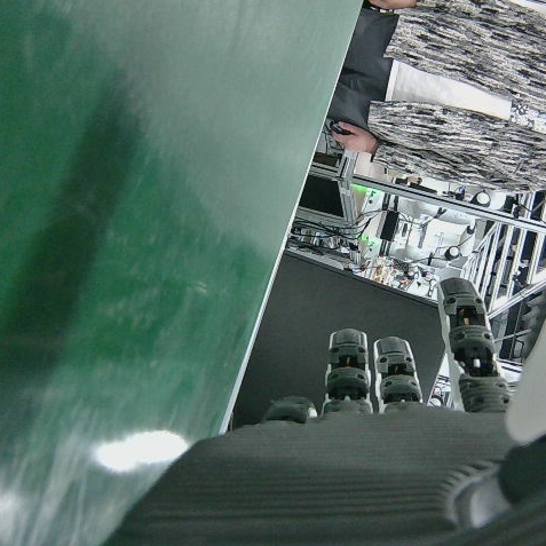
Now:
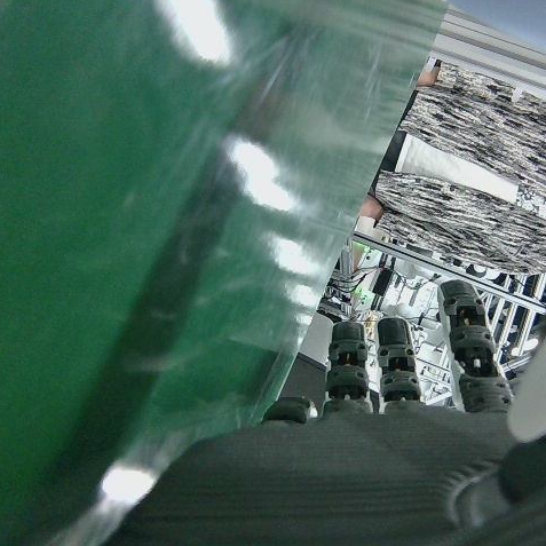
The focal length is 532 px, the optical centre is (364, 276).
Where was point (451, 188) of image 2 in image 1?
[443, 111]
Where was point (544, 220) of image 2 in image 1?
[540, 133]
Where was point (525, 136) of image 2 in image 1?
[514, 49]
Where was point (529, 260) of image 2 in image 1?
[529, 177]
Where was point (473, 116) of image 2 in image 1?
[458, 33]
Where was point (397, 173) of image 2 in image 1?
[388, 102]
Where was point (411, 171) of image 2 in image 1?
[401, 98]
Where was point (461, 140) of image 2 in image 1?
[449, 60]
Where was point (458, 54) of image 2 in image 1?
out of view
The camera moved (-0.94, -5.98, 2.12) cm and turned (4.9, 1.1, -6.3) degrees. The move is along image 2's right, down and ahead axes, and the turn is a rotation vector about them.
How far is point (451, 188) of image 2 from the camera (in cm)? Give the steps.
Same point in image 1: (443, 111)
Lens distortion: small
Corrected for the turn = (443, 111) rotated by (-4.9, -1.1, 6.3) degrees = (446, 169)
Parallax in y = 169 − 188 = -19 px
Pixels from centre = 169 − 276 = -107 px
Depth = (focal length × move down − pixels from centre × move ahead) / parallax = (532 × (-5.98) − (-107) × 2.12) / (-19) = (-3181.36 − (-226.84)) / (-19) = -2954.52 / (-19) = 155.5 cm
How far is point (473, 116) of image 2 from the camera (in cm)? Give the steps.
Same point in image 1: (458, 33)
Lens distortion: small
Corrected for the turn = (458, 33) rotated by (-4.9, -1.1, 6.3) degrees = (467, 97)
Parallax in y = 97 − 116 = -19 px
Pixels from centre = 97 − 276 = -179 px
Depth = (focal length × move down − pixels from centre × move ahead) / parallax = (532 × (-5.98) − (-179) × 2.12) / (-19) = (-3181.36 − (-379.48)) / (-19) = -2801.88 / (-19) = 147.5 cm
